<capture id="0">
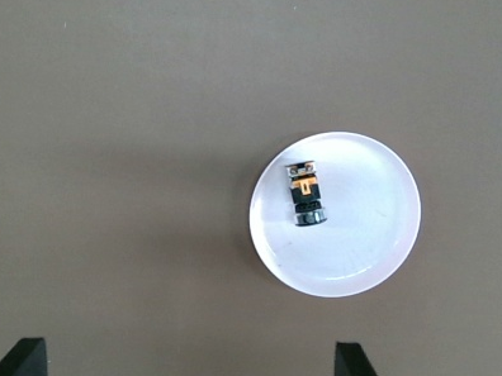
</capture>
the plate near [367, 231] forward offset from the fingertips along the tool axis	380 millimeters
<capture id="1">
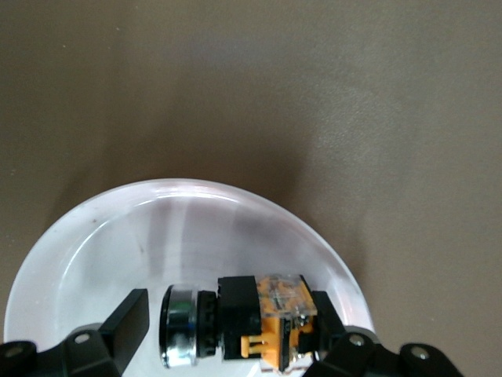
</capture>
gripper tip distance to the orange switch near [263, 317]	42 millimeters
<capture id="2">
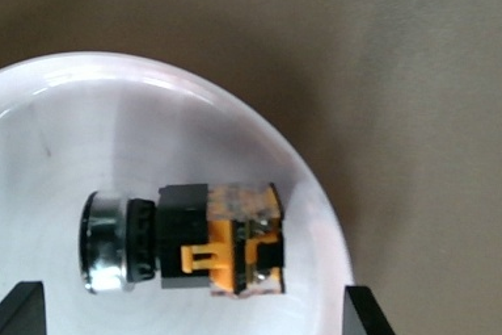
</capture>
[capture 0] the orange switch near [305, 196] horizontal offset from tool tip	right 95 millimeters
